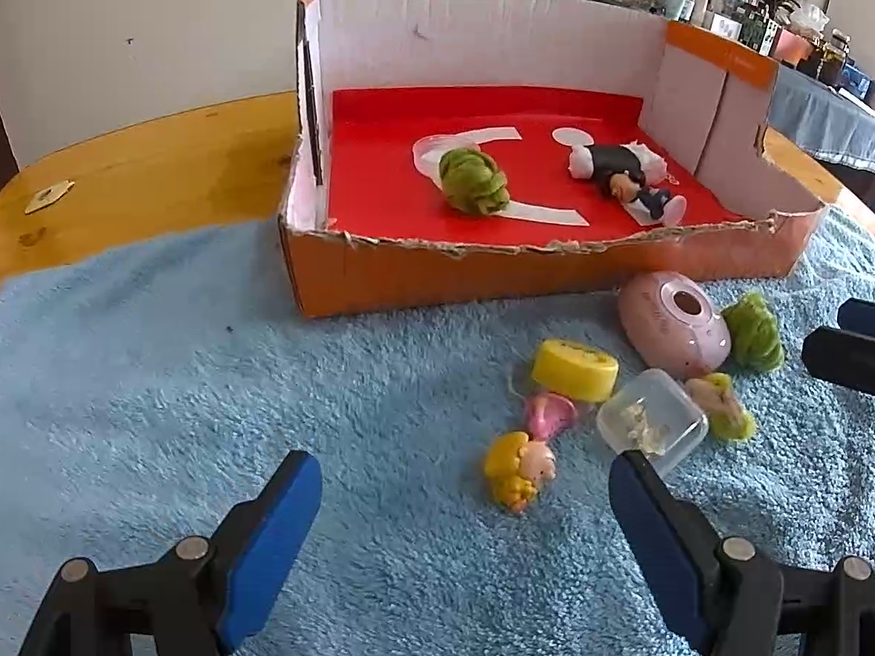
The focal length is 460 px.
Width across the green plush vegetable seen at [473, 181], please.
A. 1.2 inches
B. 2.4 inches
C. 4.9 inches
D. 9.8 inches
A
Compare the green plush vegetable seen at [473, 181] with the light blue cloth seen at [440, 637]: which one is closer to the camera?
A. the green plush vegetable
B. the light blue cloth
B
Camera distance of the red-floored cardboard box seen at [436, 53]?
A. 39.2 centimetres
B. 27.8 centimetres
B
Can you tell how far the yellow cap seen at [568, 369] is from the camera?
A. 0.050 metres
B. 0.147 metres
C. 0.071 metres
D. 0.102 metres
B
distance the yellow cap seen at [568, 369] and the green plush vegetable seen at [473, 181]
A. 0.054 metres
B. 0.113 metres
B
